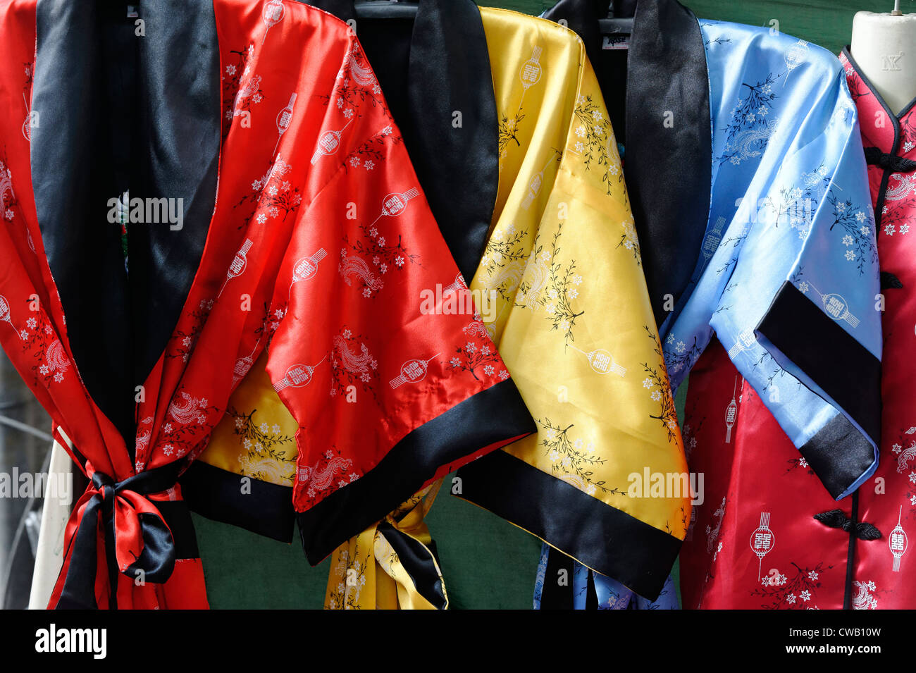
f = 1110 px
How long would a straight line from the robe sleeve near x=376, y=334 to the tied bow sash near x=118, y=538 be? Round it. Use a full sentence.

Taking depth into account, the robe sleeve near x=376, y=334 and the tied bow sash near x=118, y=538 are 1 ft apart.

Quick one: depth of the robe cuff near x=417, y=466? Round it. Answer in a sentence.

The distance from the camera to the robe cuff near x=417, y=466 comes out to 4 ft.

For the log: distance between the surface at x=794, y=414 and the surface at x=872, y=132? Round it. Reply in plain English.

Straight-line distance, the surface at x=794, y=414 to the surface at x=872, y=132: 1 ft.

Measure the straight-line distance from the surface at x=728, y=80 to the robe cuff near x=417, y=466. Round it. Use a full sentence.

Taking depth into account, the surface at x=728, y=80 and the robe cuff near x=417, y=466 are 2 ft apart.

